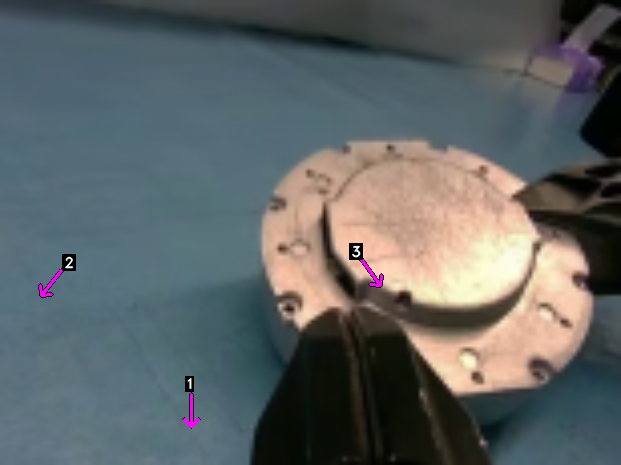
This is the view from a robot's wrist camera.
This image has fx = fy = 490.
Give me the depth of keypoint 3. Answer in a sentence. The depth is 11.3 centimeters.
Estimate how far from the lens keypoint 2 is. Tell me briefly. 14.3 centimeters, roughly.
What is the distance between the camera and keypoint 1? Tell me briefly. Somewhere near 12.0 centimeters.
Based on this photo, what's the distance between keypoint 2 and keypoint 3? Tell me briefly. About 10.1 centimeters apart.
